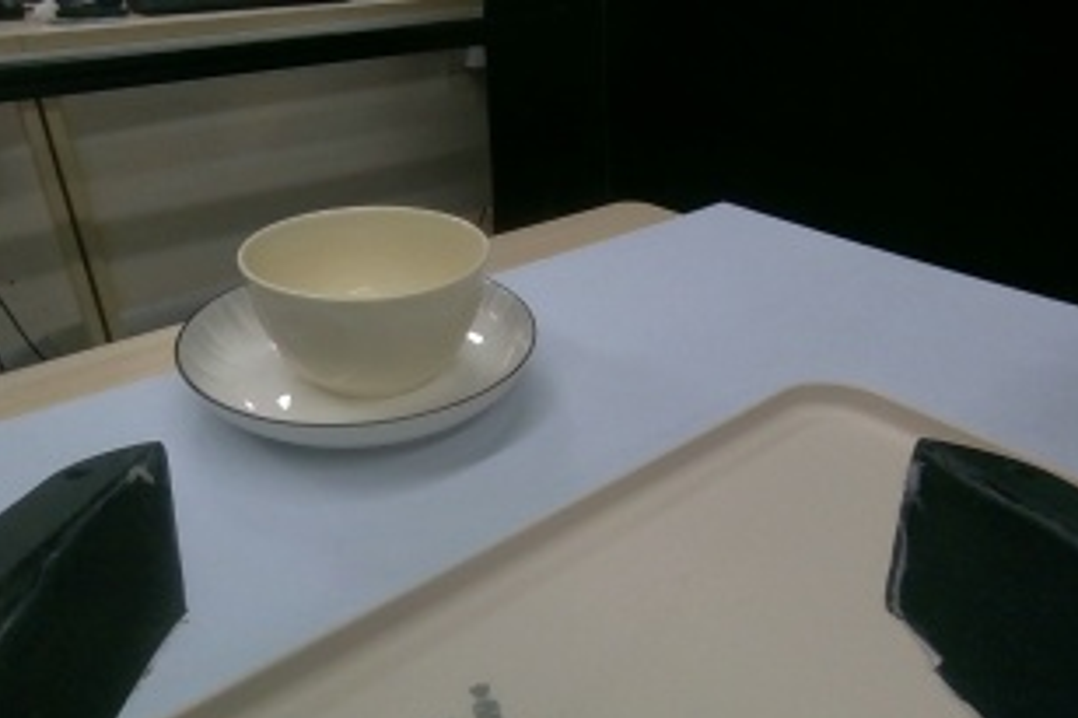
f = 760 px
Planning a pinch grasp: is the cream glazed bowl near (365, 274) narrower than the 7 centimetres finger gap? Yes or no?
No

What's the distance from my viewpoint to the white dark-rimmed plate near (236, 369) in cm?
Roughly 39.6 centimetres from the viewpoint.

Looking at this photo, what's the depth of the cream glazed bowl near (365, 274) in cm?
It's about 42.1 centimetres away.

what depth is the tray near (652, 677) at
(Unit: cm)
24.2 centimetres or so.

